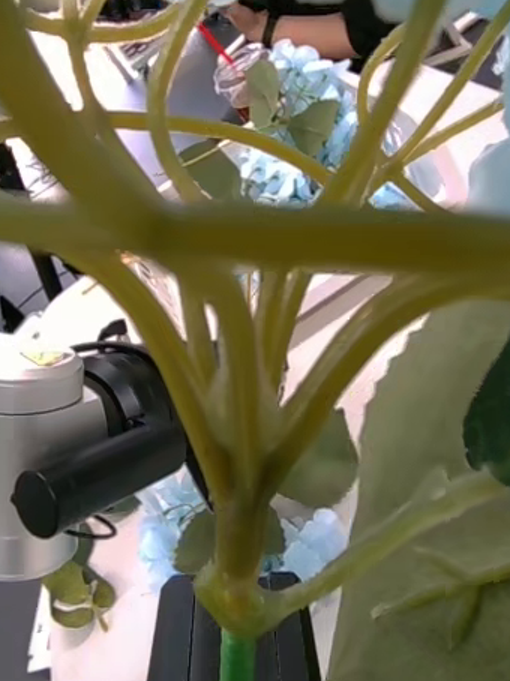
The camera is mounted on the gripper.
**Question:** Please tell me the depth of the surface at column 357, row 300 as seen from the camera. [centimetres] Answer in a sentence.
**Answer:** The surface at column 357, row 300 has a depth from the camera of 63.1 centimetres.

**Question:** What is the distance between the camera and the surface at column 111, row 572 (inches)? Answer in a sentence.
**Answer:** The camera is separated from the surface at column 111, row 572 by 22.5 inches.

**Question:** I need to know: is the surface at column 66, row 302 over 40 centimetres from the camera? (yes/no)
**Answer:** yes

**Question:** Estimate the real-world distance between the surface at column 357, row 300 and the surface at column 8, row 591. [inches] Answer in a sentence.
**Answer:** A straight line from the surface at column 357, row 300 to the surface at column 8, row 591 would be 61.6 inches long.

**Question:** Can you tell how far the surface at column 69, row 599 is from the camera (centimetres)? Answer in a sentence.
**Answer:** The surface at column 69, row 599 has a depth from the camera of 56.6 centimetres.

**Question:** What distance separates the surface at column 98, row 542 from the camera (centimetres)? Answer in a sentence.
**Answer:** The camera is separated from the surface at column 98, row 542 by 60.3 centimetres.

